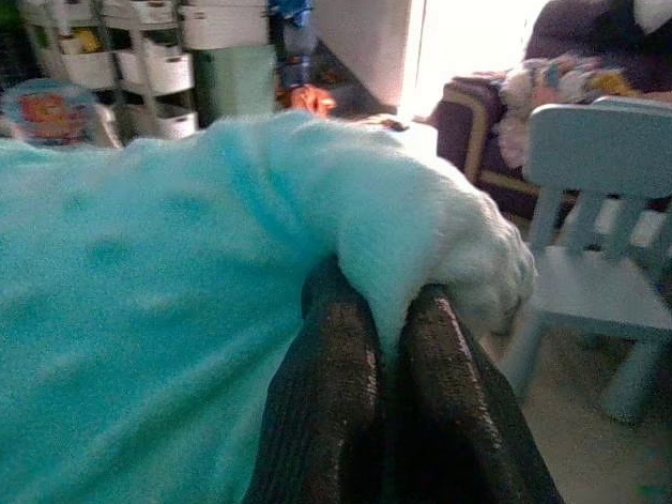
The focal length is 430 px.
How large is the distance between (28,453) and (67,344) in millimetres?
20

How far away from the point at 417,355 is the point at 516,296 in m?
0.06

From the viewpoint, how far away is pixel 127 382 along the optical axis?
0.09 m

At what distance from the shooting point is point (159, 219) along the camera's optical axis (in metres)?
0.10

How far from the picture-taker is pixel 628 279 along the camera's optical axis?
40.66 inches

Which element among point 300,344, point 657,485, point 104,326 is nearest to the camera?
point 300,344

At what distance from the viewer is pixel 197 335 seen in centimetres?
9.5

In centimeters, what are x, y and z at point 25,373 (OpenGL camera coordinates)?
(-6.1, -2.4, -8.5)

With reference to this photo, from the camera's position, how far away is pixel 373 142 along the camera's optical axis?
0.339 feet

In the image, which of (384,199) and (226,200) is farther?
(226,200)

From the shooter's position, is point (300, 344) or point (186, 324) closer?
point (300, 344)

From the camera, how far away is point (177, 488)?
0.08 m

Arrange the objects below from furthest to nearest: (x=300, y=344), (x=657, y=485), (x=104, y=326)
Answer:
(x=657, y=485) → (x=104, y=326) → (x=300, y=344)

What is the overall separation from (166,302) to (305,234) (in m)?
0.03

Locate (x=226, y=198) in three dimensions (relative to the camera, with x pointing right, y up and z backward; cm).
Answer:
(-2.6, 1.3, -10.5)

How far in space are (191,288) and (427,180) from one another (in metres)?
0.06

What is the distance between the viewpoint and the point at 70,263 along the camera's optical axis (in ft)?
0.32

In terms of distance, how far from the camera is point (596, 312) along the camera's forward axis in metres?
0.94

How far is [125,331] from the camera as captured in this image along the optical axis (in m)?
0.09

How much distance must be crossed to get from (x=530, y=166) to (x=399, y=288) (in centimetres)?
108.7

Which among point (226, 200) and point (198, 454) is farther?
point (226, 200)

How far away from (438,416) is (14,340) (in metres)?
0.09

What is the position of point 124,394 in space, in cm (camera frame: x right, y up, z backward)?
(-4.2, -2.8, -8.7)
